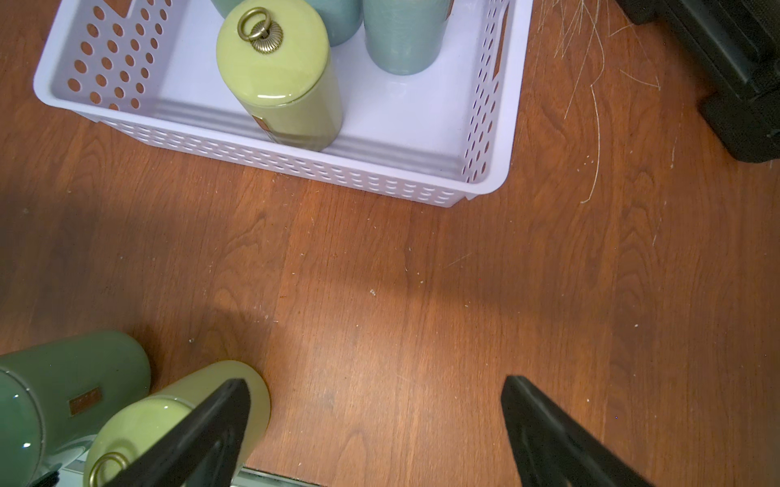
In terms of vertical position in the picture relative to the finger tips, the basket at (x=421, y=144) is further up.
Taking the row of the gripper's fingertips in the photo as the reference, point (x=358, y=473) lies below it.
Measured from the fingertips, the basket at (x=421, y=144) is 22.3 centimetres away.
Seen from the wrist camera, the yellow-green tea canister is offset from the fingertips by 6.9 centimetres left.
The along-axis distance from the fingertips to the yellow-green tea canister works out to 14.6 centimetres.
